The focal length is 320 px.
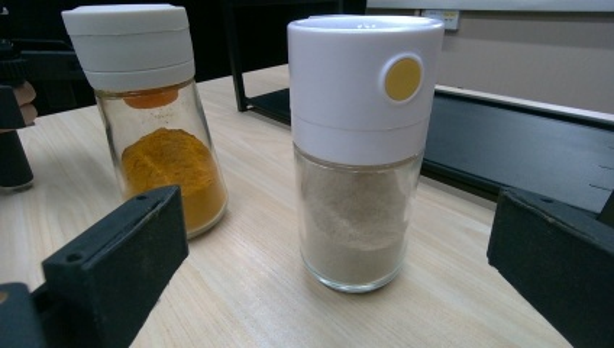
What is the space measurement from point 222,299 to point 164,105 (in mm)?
114

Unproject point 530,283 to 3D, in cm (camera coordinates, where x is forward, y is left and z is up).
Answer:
(7.9, -5.7, -2.8)

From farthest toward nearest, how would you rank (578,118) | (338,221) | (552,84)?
(552,84)
(578,118)
(338,221)

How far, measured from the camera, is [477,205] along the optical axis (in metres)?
0.246

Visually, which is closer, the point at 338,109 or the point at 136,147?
the point at 338,109

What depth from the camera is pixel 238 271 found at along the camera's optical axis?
19.5cm

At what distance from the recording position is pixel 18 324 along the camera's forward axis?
4.3 cm

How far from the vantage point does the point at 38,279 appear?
192mm

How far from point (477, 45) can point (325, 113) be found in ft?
5.280

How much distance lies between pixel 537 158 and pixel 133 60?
1.103 feet

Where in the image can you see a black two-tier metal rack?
(522, 137)

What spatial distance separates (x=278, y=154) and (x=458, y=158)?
0.177 m

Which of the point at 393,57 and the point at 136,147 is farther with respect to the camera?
the point at 136,147

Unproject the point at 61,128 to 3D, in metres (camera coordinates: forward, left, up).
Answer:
(0.413, 0.324, 0.060)

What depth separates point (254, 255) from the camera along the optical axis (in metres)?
0.206

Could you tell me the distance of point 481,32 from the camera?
1388 millimetres

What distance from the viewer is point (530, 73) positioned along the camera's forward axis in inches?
52.37

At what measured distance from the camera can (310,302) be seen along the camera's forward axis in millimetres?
174
